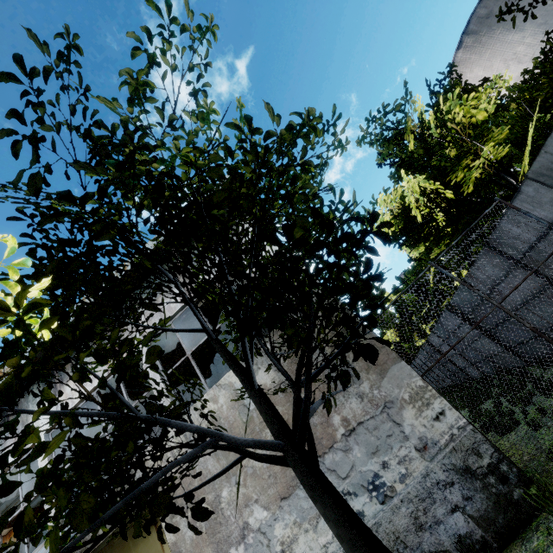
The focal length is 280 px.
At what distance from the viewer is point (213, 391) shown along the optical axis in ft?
23.0

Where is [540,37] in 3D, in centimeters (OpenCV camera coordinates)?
(5137, -4650, 5381)

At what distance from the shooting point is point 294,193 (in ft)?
10.9

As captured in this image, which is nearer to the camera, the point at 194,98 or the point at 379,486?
the point at 194,98

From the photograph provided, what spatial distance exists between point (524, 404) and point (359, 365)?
241 inches

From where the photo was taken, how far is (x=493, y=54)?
60188mm

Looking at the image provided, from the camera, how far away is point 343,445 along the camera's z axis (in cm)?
560

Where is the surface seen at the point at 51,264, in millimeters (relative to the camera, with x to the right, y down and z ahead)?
(-1952, -101, 2398)

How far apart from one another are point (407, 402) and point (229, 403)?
4007 millimetres

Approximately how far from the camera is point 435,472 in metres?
4.96

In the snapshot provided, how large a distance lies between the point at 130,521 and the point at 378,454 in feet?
14.4

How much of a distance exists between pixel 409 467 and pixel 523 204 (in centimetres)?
616

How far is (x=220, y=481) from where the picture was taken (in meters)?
6.13

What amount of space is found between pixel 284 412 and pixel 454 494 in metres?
3.31

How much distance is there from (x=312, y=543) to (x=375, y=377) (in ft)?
10.7

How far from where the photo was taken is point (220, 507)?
19.5ft

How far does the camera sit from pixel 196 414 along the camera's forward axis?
694 cm

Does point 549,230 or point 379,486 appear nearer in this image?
point 379,486

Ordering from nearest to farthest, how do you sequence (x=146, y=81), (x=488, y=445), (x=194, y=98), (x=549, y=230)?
(x=146, y=81) < (x=194, y=98) < (x=488, y=445) < (x=549, y=230)

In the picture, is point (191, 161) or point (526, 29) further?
point (526, 29)

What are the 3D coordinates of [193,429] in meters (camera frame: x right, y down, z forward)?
(-0.86, 1.58, 2.86)

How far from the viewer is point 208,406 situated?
6.91m

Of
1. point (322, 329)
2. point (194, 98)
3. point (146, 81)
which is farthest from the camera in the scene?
point (322, 329)
